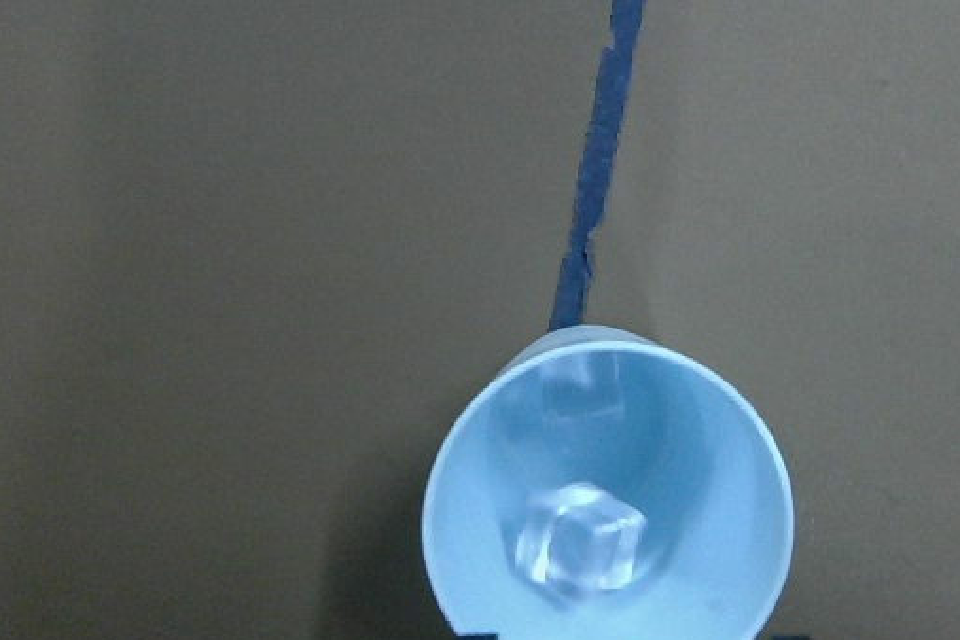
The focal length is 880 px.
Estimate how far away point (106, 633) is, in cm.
26.3
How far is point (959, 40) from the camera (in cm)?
26.0
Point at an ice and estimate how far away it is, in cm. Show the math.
Pixel: (580, 538)
Opposite edges: (525, 527), (636, 551)
Span in the image = √((636 − 525)² + (551 − 527)²) = 114 px
Physical span ≈ 3.1 cm
Depth = focal length × physical span / span in the image = 880 × 3.1 / 114 = 23.9 cm
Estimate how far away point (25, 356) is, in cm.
26.1
